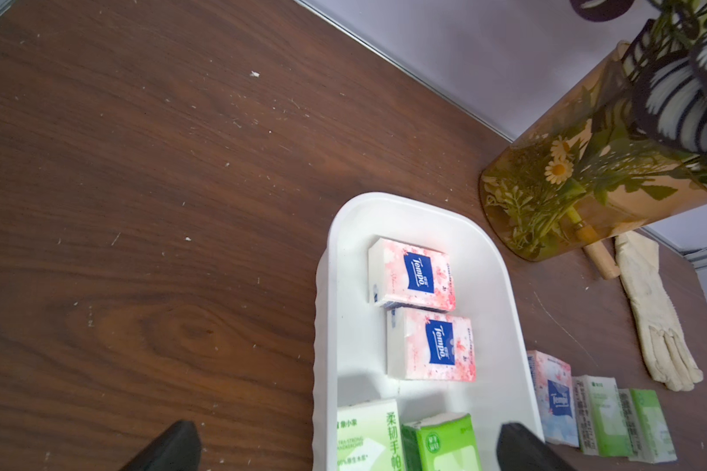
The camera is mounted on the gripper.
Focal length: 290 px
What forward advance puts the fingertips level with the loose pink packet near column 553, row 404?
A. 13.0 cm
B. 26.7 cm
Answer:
A
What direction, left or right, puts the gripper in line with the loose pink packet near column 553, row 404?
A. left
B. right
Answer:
B
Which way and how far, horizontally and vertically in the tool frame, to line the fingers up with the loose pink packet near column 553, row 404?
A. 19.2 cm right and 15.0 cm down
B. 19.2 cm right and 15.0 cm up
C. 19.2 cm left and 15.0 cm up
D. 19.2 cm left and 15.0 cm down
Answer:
A
